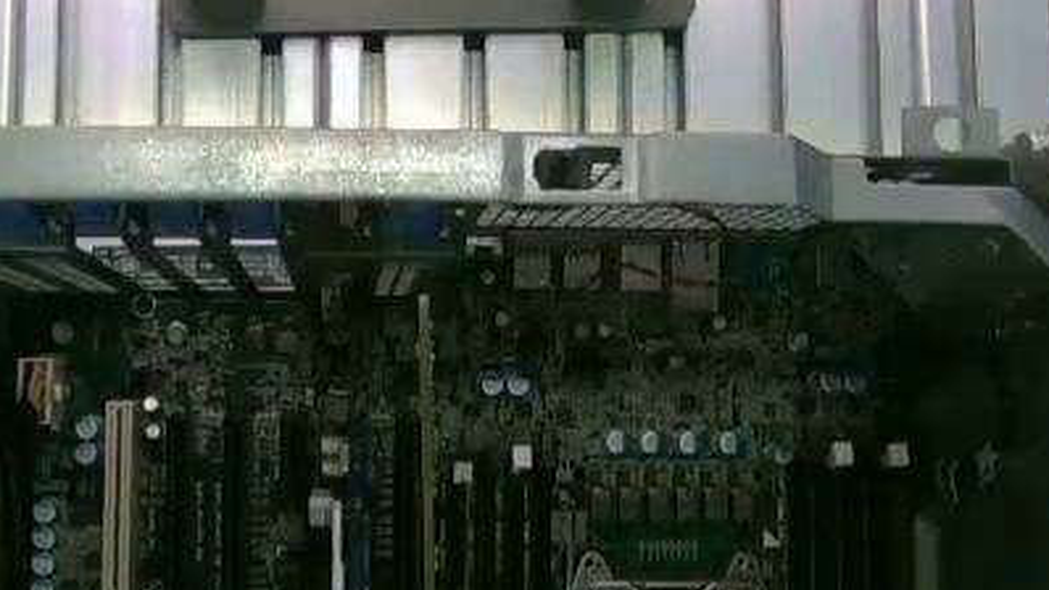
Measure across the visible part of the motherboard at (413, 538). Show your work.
Actual size ≈ 27.3 cm
Edges: (30, 558), (786, 520)
Size in pixels = √((786 − 30)² + (558 − 520)²) = 757 px
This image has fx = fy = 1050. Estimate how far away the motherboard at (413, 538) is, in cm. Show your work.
Distance from the camera = focal length × actual size ÷ size in pixels = 1050 × 27.3 ÷ 757 = 37.9 cm
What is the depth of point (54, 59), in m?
0.41
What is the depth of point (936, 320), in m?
0.36
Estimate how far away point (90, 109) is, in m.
0.41
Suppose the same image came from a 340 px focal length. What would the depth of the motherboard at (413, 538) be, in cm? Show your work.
Distance from the camera = focal length × actual size ÷ size in pixels = 340 × 27.3 ÷ 757 = 12.3 cm
